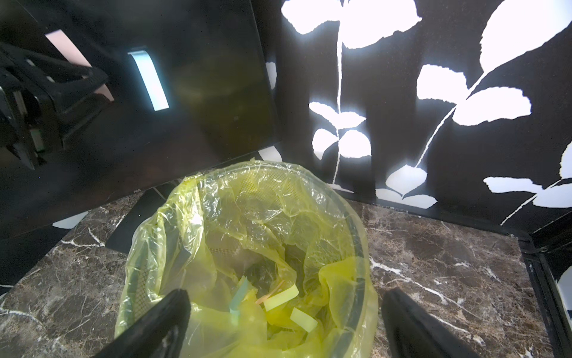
1. Can you tell if point column 495, row 29 is closer to the camera than point column 75, row 232?
yes
2. How far from the camera would you say point column 506, row 134 is?
Somewhere near 34.1 centimetres.
3. Of point column 284, row 328 and point column 400, row 147, is the latter farther from the camera?
yes
4. What's the range from the camera to point column 244, row 36?
I'd say 27.2 centimetres.
